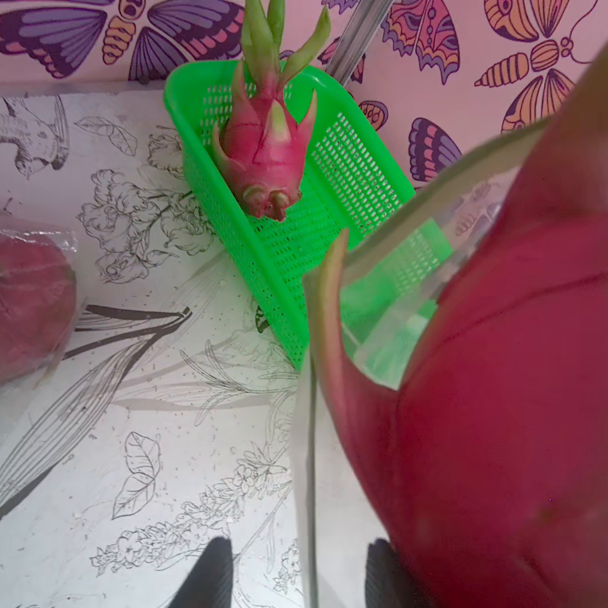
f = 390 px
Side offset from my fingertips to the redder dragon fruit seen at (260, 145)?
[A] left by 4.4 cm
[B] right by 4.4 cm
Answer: A
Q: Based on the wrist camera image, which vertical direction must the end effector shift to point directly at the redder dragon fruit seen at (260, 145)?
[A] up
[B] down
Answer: A
